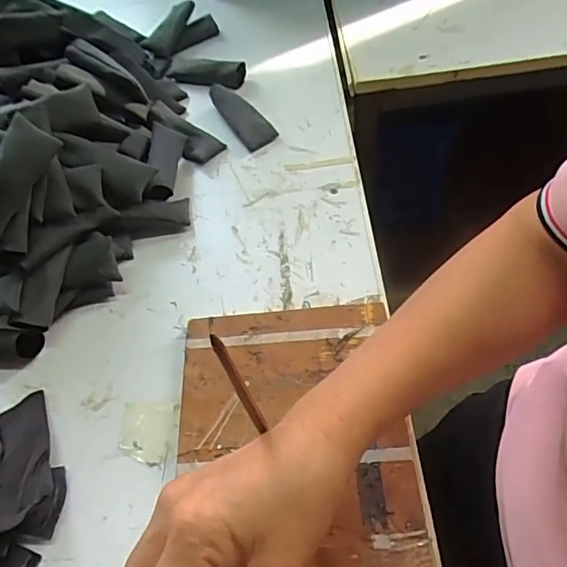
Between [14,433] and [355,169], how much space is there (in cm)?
41.6

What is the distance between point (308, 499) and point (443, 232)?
971 millimetres

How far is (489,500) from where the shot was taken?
54.5 cm

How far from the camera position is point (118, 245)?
1.743 ft

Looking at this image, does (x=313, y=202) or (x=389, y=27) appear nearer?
(x=313, y=202)

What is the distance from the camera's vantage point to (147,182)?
1.752 feet

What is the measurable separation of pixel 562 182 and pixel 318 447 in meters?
0.203

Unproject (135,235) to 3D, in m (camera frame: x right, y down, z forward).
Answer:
(-0.155, -0.050, 0.549)

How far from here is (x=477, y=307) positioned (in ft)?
0.976

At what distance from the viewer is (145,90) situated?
0.632m

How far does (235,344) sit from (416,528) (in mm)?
201

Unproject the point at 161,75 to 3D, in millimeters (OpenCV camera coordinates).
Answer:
(-163, -277, 701)

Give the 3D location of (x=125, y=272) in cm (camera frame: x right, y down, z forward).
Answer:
(-15.8, -1.1, 52.6)

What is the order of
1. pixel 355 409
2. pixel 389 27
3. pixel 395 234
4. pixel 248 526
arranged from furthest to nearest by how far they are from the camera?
pixel 395 234 > pixel 389 27 > pixel 355 409 > pixel 248 526

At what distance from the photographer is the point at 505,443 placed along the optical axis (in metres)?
0.396

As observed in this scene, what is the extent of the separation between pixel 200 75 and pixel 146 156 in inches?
6.54

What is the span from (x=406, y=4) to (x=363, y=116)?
0.500ft

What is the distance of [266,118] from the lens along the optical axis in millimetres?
631

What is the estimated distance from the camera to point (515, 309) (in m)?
0.308

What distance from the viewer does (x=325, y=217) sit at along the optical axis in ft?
1.787

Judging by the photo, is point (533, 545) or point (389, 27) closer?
point (533, 545)

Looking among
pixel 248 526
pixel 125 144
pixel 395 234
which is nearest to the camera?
pixel 248 526

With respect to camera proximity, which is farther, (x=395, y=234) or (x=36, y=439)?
(x=395, y=234)
